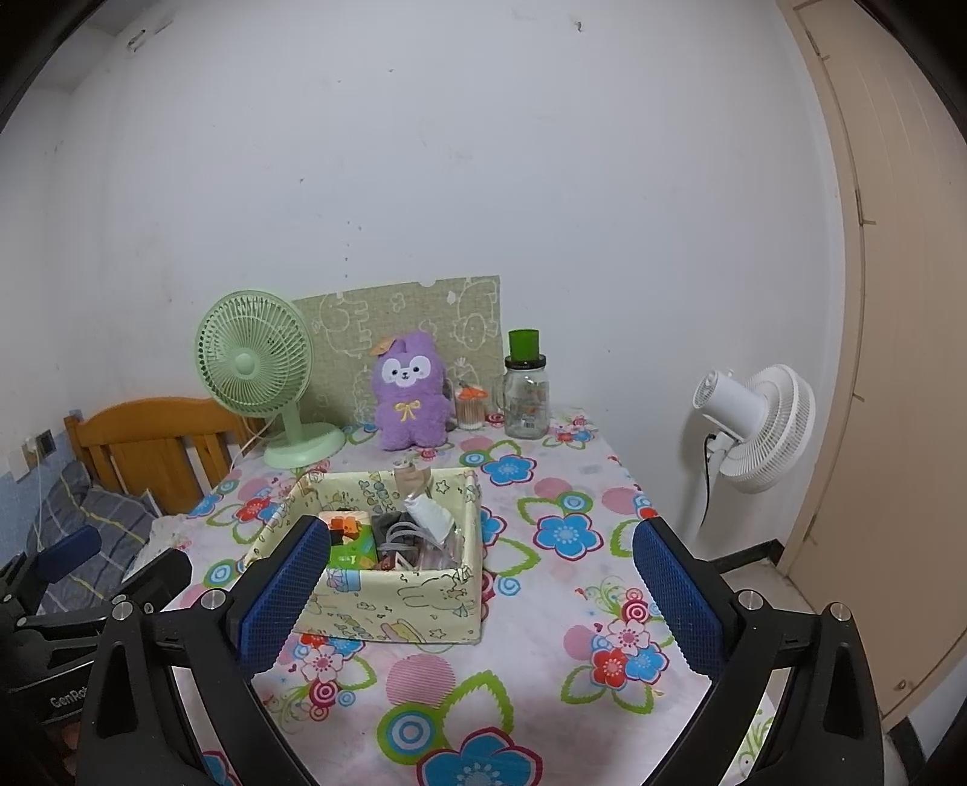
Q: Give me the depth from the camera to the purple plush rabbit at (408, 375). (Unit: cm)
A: 66.4 cm
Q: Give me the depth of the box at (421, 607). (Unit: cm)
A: 26.2 cm
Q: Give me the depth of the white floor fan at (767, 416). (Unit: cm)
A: 60.0 cm
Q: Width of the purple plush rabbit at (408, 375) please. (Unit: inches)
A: 4.9 in
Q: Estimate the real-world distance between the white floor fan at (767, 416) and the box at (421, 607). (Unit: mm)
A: 734 mm
